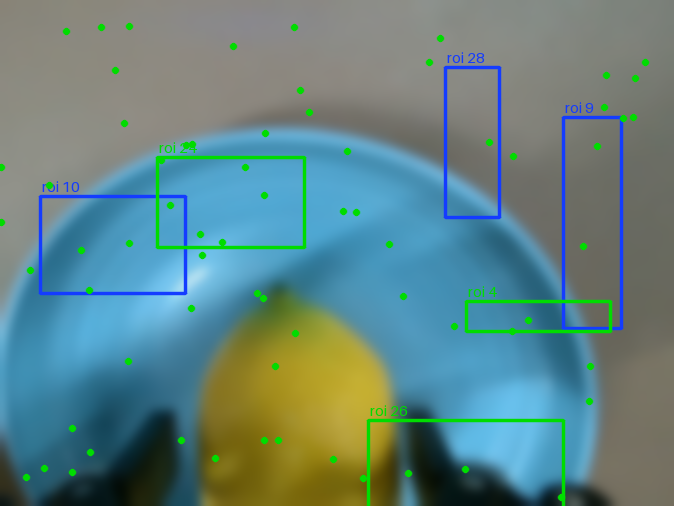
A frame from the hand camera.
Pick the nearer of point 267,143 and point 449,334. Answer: Point 267,143.
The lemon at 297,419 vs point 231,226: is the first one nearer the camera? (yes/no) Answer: Yes.
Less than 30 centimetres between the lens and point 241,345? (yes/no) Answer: Yes.
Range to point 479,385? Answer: 17.3 centimetres.
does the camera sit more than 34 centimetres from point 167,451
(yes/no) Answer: No.
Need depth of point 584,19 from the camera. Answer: 15.0 centimetres.
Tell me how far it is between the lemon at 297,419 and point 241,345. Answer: 2.9 centimetres.
